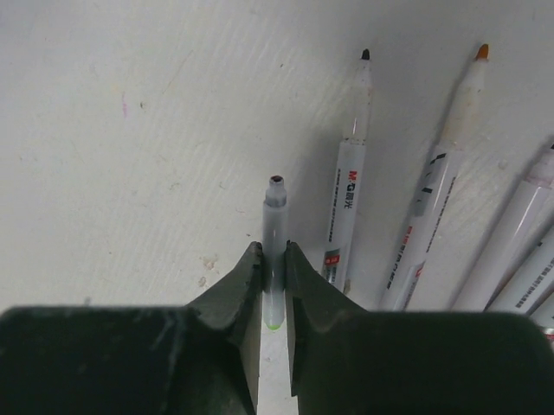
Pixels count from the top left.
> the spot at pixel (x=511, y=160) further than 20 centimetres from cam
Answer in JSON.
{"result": false}
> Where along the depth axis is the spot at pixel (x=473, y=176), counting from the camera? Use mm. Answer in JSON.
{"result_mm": 123}
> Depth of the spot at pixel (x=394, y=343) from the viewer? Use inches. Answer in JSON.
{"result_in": 1.3}
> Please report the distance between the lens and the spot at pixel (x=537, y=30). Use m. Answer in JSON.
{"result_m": 0.105}
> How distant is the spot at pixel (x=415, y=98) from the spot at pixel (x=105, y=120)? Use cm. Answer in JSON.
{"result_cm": 13.9}
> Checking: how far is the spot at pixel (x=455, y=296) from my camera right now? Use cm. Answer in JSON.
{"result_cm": 13.9}
